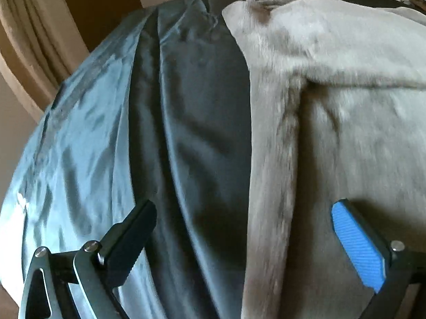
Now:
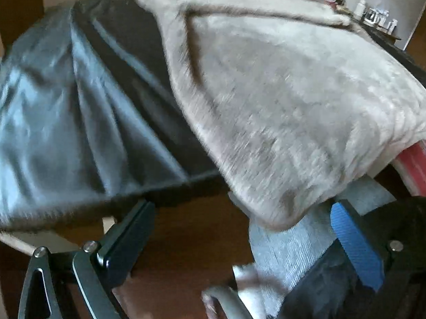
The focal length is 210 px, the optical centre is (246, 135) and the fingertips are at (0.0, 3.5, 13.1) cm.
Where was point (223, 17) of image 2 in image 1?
[364, 98]
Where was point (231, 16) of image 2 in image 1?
[374, 93]
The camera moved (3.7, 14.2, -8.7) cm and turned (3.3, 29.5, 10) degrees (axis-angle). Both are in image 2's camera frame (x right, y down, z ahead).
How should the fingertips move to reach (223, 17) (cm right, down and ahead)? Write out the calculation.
Match in image 1: (364, 98)
Lens distortion: too large to triangulate
Estimated depth: about 27.0 cm
Right of the camera: about -3.3 cm
Down from the camera: about -17.2 cm
From the fingertips = (right, down, depth) - fingertips = (-3.3, -17.2, 27.0) - (0.0, 3.5, 13.1) = (-3.3, -20.7, 13.9) cm
Between the fingers? no
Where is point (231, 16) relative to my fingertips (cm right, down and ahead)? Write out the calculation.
Match in image 1: (374, 93)
Lens distortion: too large to triangulate
Estimated depth: about 28.2 cm
Right of the camera: about -2.3 cm
Down from the camera: about -18.2 cm
From the fingertips = (right, down, depth) - fingertips = (-2.3, -18.2, 28.2) - (0.0, 3.5, 13.1) = (-2.3, -21.7, 15.1) cm
Between the fingers? no
